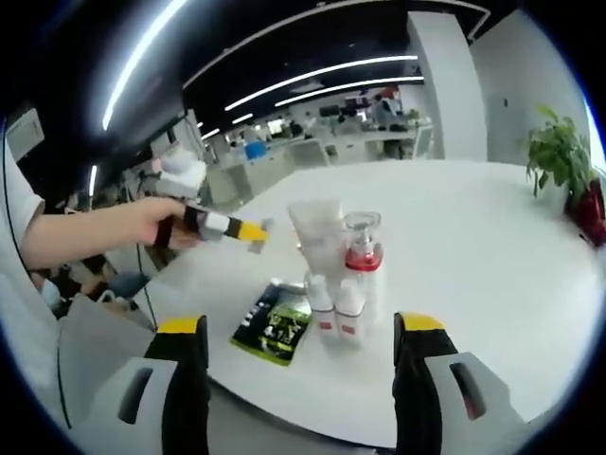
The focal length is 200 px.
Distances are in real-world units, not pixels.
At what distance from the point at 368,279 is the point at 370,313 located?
53 mm

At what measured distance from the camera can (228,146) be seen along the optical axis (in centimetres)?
442.4

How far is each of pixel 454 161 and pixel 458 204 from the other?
1.938 ft

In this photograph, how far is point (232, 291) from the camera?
0.400 metres

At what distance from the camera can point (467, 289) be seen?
23.3 centimetres

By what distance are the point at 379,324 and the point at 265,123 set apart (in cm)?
478.2

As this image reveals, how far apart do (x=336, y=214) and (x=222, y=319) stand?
0.947 feet

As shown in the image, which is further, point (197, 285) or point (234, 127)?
point (234, 127)

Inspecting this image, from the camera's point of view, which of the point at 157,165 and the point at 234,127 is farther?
the point at 234,127

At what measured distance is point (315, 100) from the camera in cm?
383.2

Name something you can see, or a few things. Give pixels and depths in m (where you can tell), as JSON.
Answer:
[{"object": "upright white tube", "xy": [318, 237], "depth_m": 0.220}, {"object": "dark green sachet", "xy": [275, 332], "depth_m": 0.283}, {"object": "clear pump bottle", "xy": [361, 265]}]

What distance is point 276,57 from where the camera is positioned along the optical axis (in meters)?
2.793

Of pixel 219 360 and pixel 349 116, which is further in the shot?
pixel 349 116

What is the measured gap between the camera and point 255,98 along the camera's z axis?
12.489 feet

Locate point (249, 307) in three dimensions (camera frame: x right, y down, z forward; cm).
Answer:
(-9.4, 14.8, 34.8)

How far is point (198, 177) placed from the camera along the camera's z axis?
0.262 meters

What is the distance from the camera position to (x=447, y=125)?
180.8 centimetres

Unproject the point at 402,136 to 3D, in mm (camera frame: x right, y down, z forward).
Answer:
(1282, -1136, 2070)
